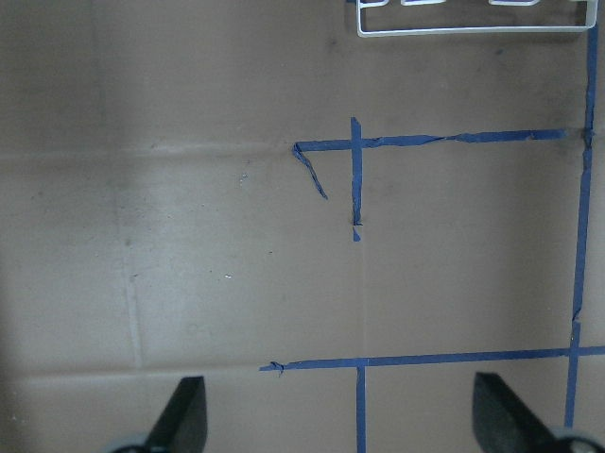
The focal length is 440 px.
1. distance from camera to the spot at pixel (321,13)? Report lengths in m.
The range from the camera to the spot at pixel (321,13) is 0.42 m.
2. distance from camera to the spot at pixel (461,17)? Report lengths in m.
The range from the camera to the spot at pixel (461,17) is 0.42 m.
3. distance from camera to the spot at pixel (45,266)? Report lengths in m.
The range from the camera to the spot at pixel (45,266) is 0.46 m.
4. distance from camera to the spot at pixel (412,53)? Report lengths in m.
The range from the camera to the spot at pixel (412,53) is 0.43 m.
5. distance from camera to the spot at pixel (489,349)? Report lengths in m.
The range from the camera to the spot at pixel (489,349) is 0.49 m.
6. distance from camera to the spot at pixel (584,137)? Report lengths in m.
The range from the camera to the spot at pixel (584,137) is 0.45 m.
